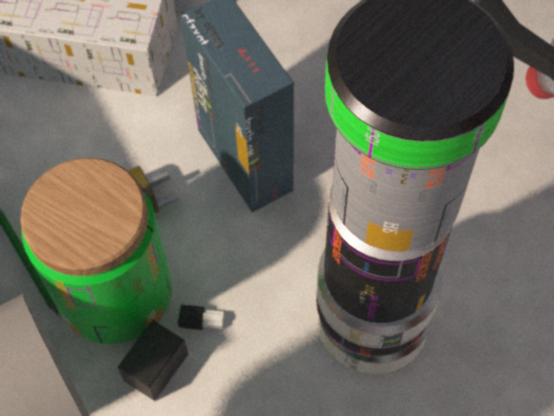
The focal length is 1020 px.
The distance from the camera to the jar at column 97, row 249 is 0.662 m.
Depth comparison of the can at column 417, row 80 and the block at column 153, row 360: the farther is the block.
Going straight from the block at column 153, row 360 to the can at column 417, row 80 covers 0.361 m.
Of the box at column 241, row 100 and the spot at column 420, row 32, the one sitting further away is the box at column 241, row 100.
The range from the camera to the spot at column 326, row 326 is 0.733 m.
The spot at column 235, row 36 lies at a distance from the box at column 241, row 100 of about 0.053 m.
